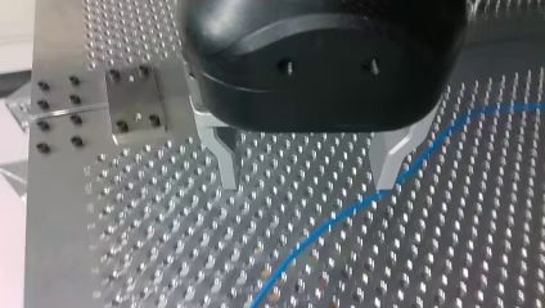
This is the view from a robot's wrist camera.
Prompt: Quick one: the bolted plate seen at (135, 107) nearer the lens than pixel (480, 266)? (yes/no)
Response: No.

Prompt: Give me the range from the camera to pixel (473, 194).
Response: About 36.3 centimeters.

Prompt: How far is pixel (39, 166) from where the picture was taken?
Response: About 35.0 centimeters.

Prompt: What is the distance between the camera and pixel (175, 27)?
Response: About 49.4 centimeters.

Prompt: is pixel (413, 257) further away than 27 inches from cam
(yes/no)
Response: No.

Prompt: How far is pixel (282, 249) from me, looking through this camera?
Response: About 31.6 centimeters.

